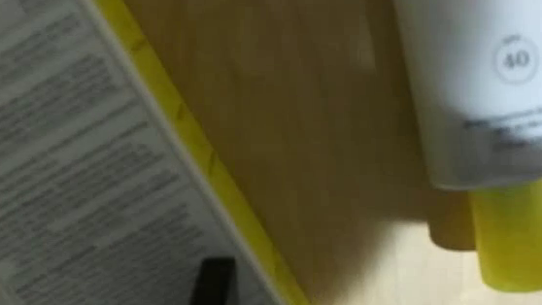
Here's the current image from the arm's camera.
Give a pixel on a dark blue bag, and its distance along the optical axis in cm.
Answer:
no dark blue bag in this image
Which one's further back, point (416, 228) or point (445, 84)?
Answer:
point (416, 228)
Estimate depth: point (231, 253).
Answer:
14.8 centimetres
Point to a yellow-and-white box, then give the depth in cm.
Answer:
(55, 118), 13.8 centimetres
